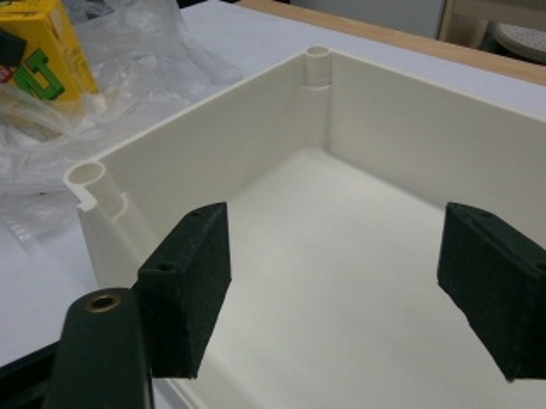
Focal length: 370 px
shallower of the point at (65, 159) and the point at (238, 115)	The point at (238, 115).
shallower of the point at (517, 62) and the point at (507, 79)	The point at (507, 79).
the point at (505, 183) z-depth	8.2 inches.
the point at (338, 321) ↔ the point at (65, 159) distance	9.4 inches.
